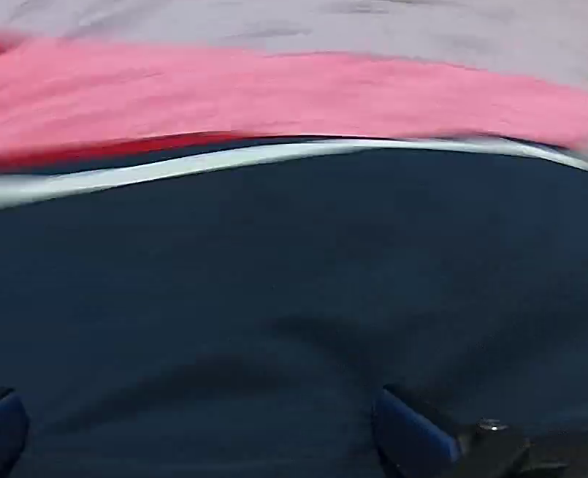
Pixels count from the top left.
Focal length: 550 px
<question>What's the camera's distance to point x=201, y=226?</question>
<answer>Approx. 18.9 cm.</answer>
<question>What is the depth separation between point x=13, y=419 and point x=441, y=398, the farther of the two?</question>
<answer>Approx. 2.8 cm.</answer>
<question>depth of point x=320, y=314</question>
<answer>Approx. 16.1 cm.</answer>
<question>Camera-wise, point x=406, y=42 or point x=42, y=336, which is closer?</question>
<answer>Point x=42, y=336.</answer>
<question>Give me the range from the camera to point x=119, y=106.</question>
<answer>Approx. 27.6 cm.</answer>
<question>What is the Euclidean distance between point x=201, y=226 and point x=119, y=106?</question>
<answer>Approx. 12.5 cm.</answer>
